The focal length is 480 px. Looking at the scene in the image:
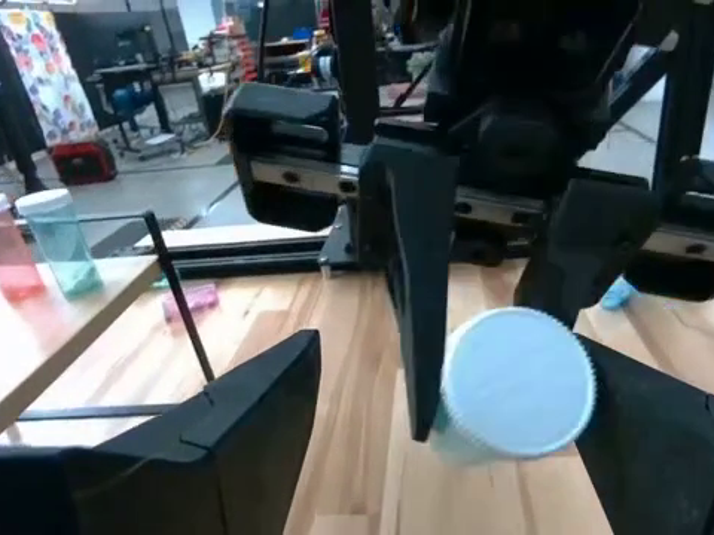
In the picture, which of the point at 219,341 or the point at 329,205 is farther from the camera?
the point at 219,341

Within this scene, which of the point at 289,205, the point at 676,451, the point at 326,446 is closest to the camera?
the point at 676,451

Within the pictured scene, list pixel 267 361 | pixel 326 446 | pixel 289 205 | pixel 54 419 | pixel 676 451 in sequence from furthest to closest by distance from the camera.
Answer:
pixel 54 419
pixel 326 446
pixel 289 205
pixel 267 361
pixel 676 451

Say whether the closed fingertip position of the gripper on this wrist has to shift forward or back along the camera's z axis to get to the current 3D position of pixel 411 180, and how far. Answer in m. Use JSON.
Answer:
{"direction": "forward", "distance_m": 0.033}

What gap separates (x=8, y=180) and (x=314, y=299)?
4.238 metres

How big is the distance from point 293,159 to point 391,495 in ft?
0.817

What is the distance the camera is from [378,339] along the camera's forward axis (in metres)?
0.485

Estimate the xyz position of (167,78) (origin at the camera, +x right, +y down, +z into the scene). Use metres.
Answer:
(-1.827, -1.839, 4.853)

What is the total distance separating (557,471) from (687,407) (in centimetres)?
28.8

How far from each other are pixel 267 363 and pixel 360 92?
1.614 feet

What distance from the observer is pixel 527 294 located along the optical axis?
0.161 metres

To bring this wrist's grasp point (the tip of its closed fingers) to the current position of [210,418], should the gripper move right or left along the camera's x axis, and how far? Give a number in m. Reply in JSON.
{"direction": "left", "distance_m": 0.041}

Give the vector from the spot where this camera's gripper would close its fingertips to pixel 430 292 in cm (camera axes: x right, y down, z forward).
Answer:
(-0.2, -1.4, 1.1)

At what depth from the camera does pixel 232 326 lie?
1.813ft

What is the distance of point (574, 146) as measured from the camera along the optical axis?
0.485 ft

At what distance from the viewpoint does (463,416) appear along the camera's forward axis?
0.080 metres

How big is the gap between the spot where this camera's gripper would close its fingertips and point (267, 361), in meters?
0.042

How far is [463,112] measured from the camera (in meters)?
0.152

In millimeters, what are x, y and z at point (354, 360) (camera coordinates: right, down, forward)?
(-1, 88, 460)

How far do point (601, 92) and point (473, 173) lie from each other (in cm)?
5.0

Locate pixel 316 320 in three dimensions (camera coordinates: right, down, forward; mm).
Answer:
(-44, 58, 535)

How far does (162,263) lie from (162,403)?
15.4 centimetres

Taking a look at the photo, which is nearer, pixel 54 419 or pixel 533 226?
pixel 533 226

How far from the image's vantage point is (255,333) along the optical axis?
52.9 cm

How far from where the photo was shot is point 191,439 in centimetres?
6.2

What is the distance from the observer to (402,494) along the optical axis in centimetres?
32.0

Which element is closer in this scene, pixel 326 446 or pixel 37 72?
pixel 326 446
